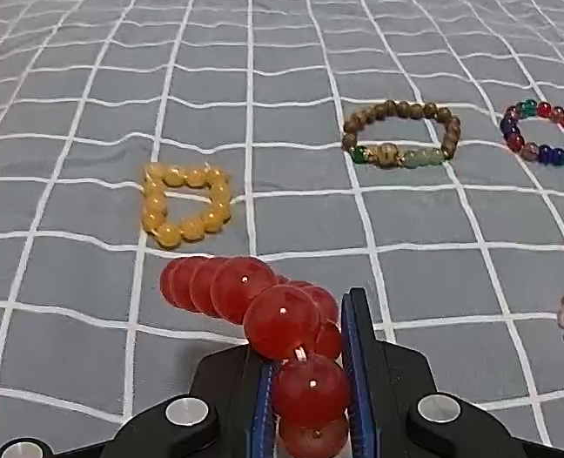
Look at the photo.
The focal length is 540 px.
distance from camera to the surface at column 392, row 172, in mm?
About 260 millimetres.
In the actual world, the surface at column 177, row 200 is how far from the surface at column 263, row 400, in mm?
Around 171 millimetres.
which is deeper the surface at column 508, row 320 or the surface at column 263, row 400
It would be the surface at column 508, row 320.
